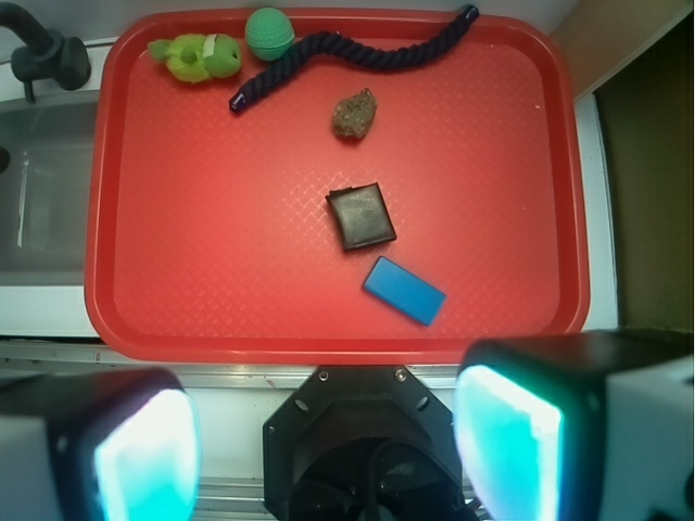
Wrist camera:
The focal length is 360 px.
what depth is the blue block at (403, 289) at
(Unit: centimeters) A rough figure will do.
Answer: Approximately 28 cm.
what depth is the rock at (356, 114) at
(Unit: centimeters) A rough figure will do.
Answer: Approximately 28 cm.
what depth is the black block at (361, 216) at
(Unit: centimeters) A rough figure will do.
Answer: Approximately 28 cm.
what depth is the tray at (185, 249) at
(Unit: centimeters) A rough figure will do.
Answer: Approximately 29 cm.
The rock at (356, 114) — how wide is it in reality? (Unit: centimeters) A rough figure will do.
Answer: Around 4 cm across.
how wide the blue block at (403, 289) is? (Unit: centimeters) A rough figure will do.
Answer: Somewhere near 3 cm.
